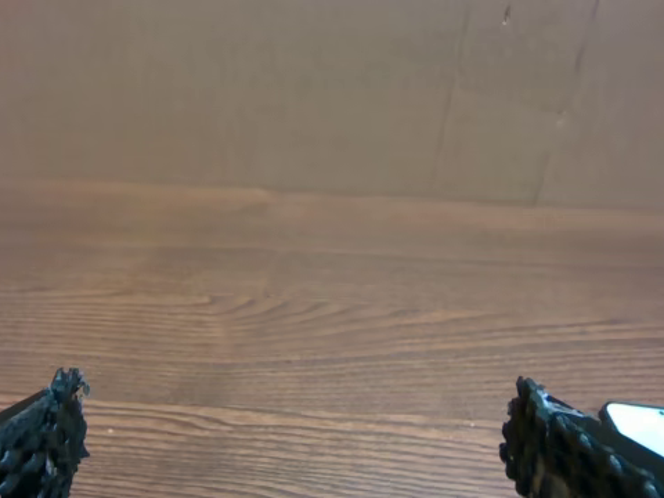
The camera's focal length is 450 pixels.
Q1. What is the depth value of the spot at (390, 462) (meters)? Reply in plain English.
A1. The camera is separated from the spot at (390, 462) by 0.272 meters.

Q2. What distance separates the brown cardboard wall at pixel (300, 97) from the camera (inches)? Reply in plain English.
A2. From where the picture was taken, the brown cardboard wall at pixel (300, 97) is about 22.3 inches away.

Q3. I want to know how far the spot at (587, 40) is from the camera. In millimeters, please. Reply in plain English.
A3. From the lens, the spot at (587, 40) is about 546 millimeters away.

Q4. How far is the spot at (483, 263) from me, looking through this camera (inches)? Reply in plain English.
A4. Looking through the camera, the spot at (483, 263) is about 19.2 inches away.

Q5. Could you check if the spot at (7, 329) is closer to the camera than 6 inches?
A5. no

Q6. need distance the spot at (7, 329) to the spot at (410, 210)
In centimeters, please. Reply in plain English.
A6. Between the spot at (7, 329) and the spot at (410, 210), the distance is 45.3 centimeters.

